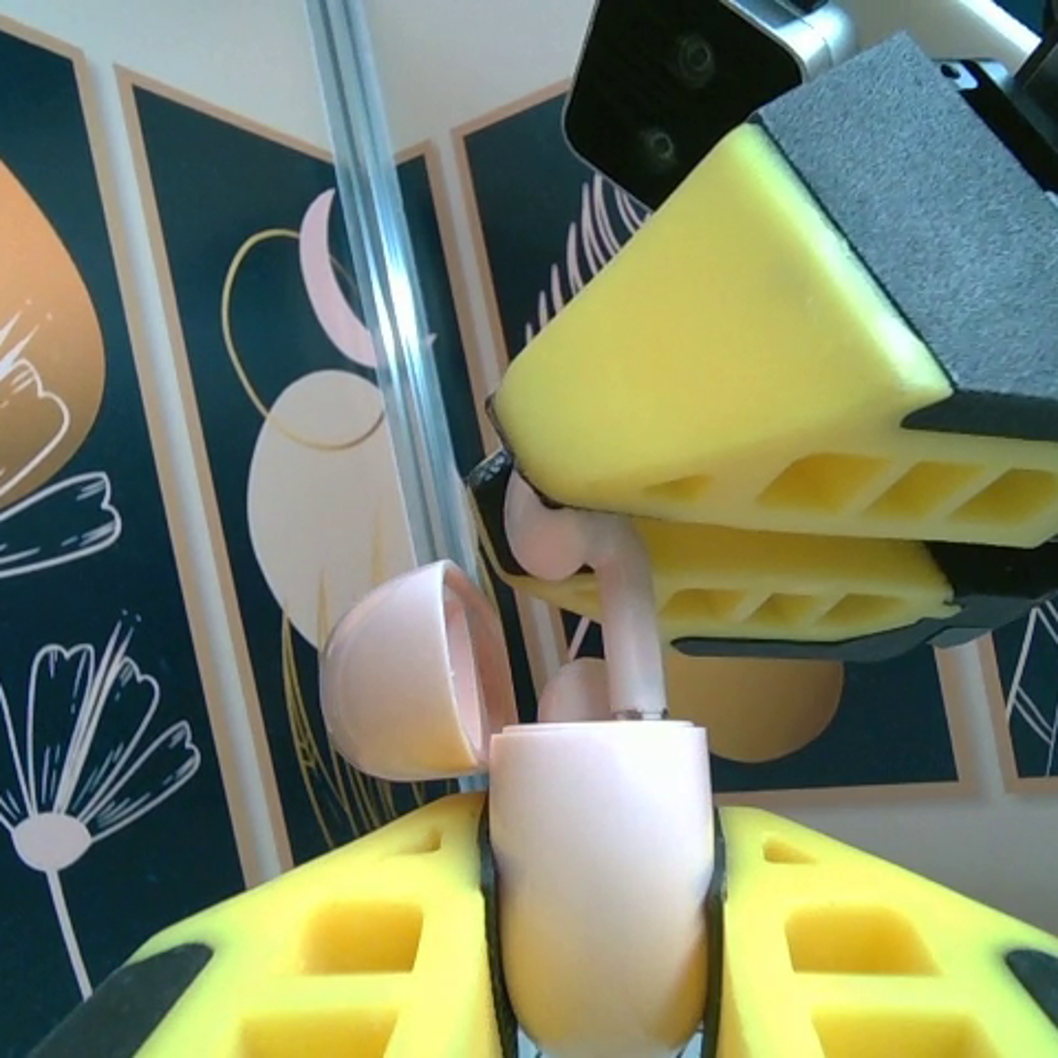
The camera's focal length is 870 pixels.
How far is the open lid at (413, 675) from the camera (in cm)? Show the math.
True span ~ 2.2 cm
Edge pixels: (398, 576), (430, 779)
Span in the image = sqrt((430 - 398)**2 + (779 - 576)**2) = 206 px
Depth = focal length * true span / span in the image = 870 * 2.2 / 206 = 9.3 cm
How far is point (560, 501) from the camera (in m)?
0.09
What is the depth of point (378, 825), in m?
0.70
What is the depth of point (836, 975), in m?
0.07
